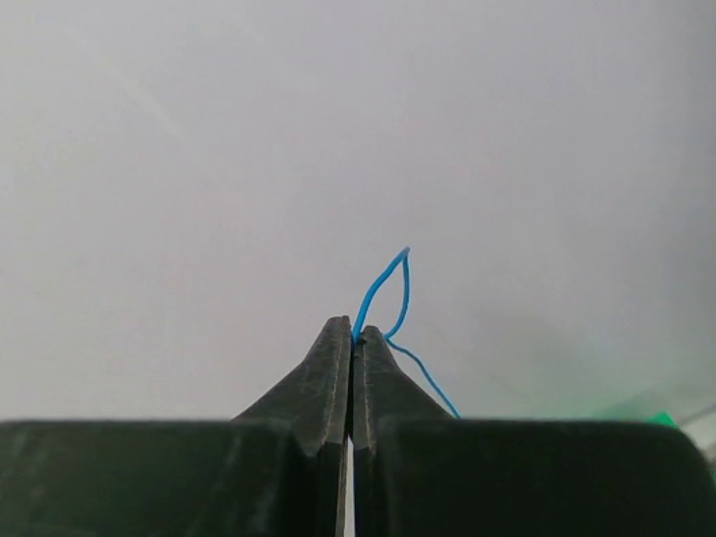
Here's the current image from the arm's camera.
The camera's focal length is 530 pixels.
Input: Taking depth into account, what's the distance between the surface at <393, 256> and the surface at <130, 198> (cm)?
Output: 12
Input: Give the depth of the surface at <299, 288> relative to the camera. (in cm)
Output: 26
Input: Check: the surface at <615, 313> nearer than 15 centimeters to camera?
Output: No.
